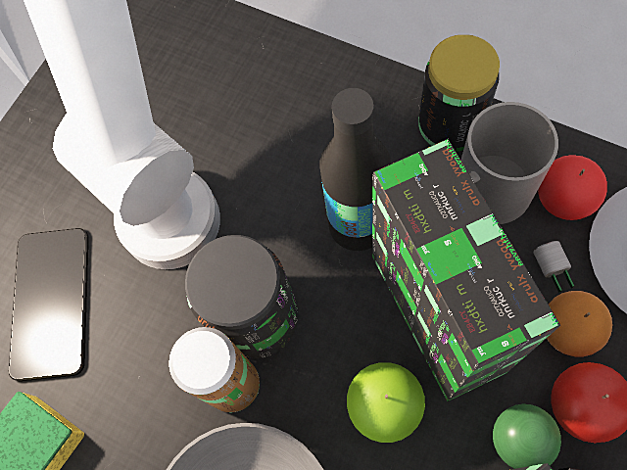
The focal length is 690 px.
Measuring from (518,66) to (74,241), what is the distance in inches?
47.71

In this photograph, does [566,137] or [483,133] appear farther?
[566,137]

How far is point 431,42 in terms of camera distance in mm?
1645

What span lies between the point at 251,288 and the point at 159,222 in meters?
0.141

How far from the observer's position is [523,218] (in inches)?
27.53

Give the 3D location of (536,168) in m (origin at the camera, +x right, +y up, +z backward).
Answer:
(0.219, 0.065, -0.678)

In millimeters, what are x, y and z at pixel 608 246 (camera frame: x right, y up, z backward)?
(287, -11, -671)

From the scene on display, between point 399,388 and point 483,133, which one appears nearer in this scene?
point 399,388

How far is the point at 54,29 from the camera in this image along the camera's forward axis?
0.419m

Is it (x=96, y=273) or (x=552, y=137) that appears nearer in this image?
(x=552, y=137)

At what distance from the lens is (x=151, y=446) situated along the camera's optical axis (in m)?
0.648

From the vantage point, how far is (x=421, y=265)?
493 millimetres

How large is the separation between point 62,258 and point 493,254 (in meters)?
0.449

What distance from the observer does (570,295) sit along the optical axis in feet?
2.040

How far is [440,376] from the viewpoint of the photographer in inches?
24.35

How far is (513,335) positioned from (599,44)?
1.361 meters

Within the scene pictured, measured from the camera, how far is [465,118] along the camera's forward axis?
0.662 m
